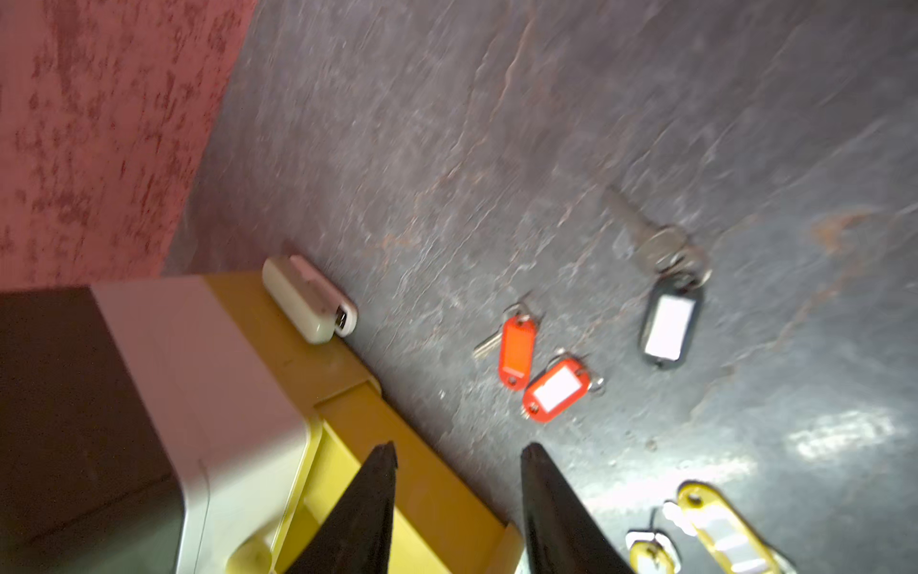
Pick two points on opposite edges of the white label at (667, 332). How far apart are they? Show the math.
True span: about 3.1 cm
Edges: (660, 357), (678, 297)
Span in pixels = sqrt((678 - 660)^2 + (357 - 297)^2) = 63 px
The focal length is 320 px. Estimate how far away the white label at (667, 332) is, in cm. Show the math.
Distance = focal length * true span / span in pixels = 320 * 3.1 / 63 = 15.7 cm
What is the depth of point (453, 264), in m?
0.238
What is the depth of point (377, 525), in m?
0.078
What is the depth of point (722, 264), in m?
0.155
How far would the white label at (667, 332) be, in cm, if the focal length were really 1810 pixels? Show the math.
Distance = focal length * true span / span in pixels = 1810 * 3.1 / 63 = 89.1 cm
